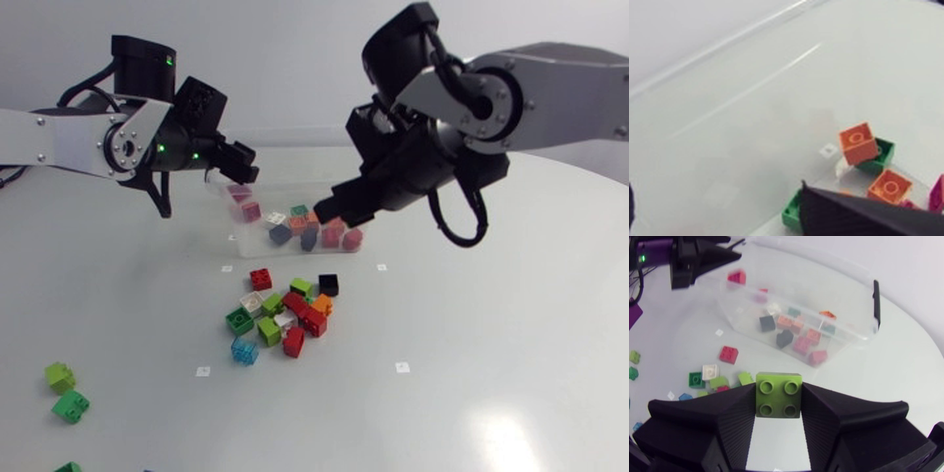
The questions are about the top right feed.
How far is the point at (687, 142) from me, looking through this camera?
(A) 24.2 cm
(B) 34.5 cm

(A)

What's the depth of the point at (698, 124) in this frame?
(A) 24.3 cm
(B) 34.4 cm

(A)

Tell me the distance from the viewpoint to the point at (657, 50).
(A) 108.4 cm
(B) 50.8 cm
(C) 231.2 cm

(B)

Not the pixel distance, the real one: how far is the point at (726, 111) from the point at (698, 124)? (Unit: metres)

0.023 m

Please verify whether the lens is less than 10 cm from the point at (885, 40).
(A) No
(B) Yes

(A)

